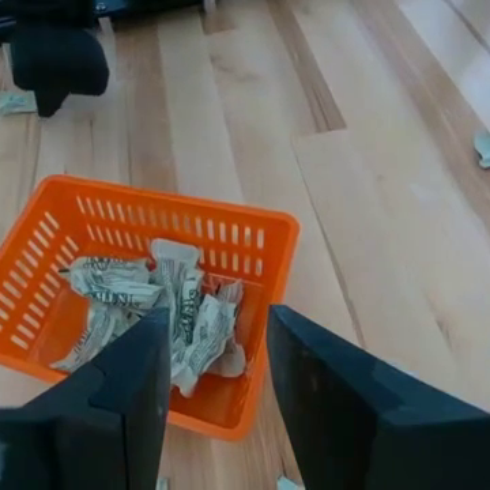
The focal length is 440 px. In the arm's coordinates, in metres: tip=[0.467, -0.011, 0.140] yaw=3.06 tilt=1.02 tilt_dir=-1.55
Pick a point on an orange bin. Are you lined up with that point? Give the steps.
Orange bin: pixel (87, 218)
Where the gripper would land if lowered vertically: (241, 424)
Gap right in the picture ≈ -0.087 m
Gap up in the picture ≈ 0.135 m
Picture right, in the arm's axes = (cos(yaw), sin(yaw)) = (cos(3.06), sin(3.06)) = (-0.997, 0.082)
Picture up, in the arm's axes = (-sin(yaw), cos(yaw)) = (-0.082, -0.997)
Move = gap right × picture right + gap up × picture up = -0.087 × (-0.997, 0.082) + 0.135 × (-0.082, -0.997) = (0.076, -0.142) m
Goal = tip + move = (0.467, -0.011) + (0.076, -0.142) = (0.543, -0.153) m
Length of the move = √(0.076² + (-0.142)²) = 0.161 m
Lined up (within 0.02 m)? 0.161 ≥ 0.02, so no
